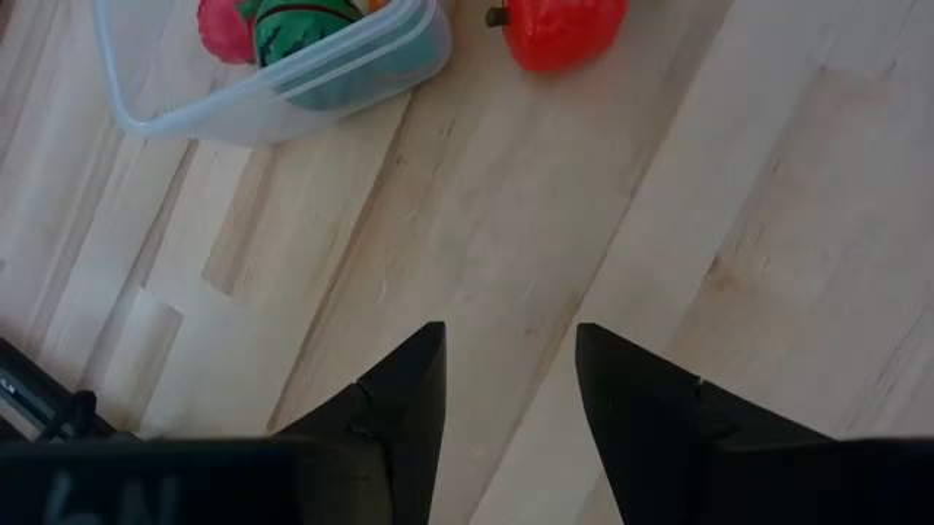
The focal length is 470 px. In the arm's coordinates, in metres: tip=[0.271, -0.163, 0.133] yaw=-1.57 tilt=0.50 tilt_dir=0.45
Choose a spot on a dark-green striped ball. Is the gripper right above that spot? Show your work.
Dark-green striped ball: at (299, 29)
Going straight down, the gripper lands at: (553, 327)
Error right in the image ≈ -0.117 m
Error up in the image ≈ 0.147 m
Image right, in the arm's axes = (cos(yaw), sin(yaw)) = (cos(-1.57), sin(-1.57)) = (0.001, -1.000)
Image up, in the arm's axes = (-sin(yaw), cos(yaw)) = (1.000, 0.001)
Move = error right × image right + error up × image up = -0.117 × (0.001, -1.000) + 0.147 × (1.000, 0.001) = (0.147, 0.117) m
Goal = tip + move = (0.271, -0.163) + (0.147, 0.117) = (0.418, -0.046) m
Distance to move = √(0.147² + 0.117²) = 0.188 m
Lined up (within 0.02 m)? 0.188 ≥ 0.02, so no
